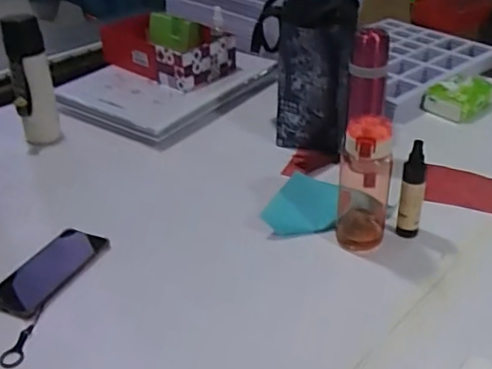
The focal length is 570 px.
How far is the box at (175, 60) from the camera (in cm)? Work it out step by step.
Edges: (100, 28), (235, 70)
Actual size ≈ 32.7 cm
Size in pixels = √((235 − 100)² + (70 − 28)²) = 141 px
Depth = focal length × actual size ÷ size in pixels = 570 × 32.7 ÷ 141 = 132.2 cm
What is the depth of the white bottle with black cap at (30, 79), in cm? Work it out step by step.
Edges: (18, 13), (43, 145)
Actual size ≈ 25.6 cm
Size in pixels = √((43 − 18)² + (145 − 13)²) = 134 px
Depth = focal length × actual size ÷ size in pixels = 570 × 25.6 ÷ 134 = 108.9 cm
